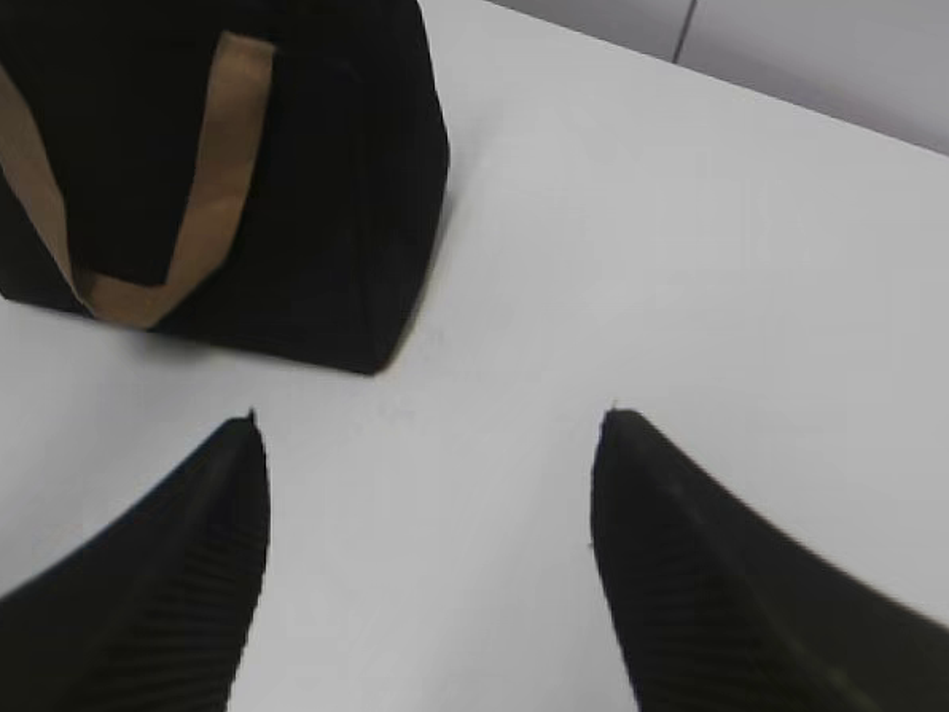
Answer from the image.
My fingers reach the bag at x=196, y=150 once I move 96 mm left, 0 mm up and 233 mm forward.
